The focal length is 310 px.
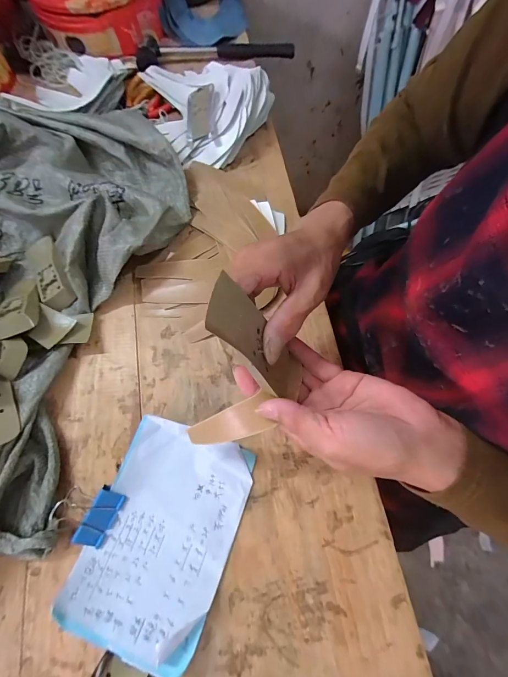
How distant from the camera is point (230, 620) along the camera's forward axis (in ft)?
0.927

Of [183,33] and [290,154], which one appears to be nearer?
[183,33]

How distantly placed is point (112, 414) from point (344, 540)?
0.906 feet

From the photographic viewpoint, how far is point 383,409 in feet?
0.708

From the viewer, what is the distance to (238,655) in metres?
0.274

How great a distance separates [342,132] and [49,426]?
110.8 centimetres

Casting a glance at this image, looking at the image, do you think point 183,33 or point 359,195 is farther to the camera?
point 183,33

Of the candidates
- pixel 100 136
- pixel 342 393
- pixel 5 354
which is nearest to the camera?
pixel 342 393

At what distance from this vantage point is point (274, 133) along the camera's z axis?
494 mm

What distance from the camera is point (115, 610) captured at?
278 mm

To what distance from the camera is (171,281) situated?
1.269 feet

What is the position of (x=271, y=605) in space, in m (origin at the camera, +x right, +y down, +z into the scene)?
(0.017, 0.248, 0.285)

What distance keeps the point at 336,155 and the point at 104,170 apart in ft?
2.847

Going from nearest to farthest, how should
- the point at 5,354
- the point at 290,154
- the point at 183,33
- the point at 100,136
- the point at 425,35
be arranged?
the point at 5,354 → the point at 100,136 → the point at 183,33 → the point at 425,35 → the point at 290,154

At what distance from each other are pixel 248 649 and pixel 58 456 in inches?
10.11

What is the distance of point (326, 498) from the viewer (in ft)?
1.020

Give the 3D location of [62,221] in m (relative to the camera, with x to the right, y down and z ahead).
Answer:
(-0.239, -0.146, 0.383)

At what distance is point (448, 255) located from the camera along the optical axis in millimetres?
201

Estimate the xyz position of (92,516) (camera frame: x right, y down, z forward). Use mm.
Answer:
(-157, 172, 297)

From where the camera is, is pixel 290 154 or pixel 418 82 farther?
pixel 290 154

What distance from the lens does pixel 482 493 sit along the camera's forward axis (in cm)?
18.5

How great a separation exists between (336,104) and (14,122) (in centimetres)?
81.0

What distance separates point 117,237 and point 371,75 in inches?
29.33
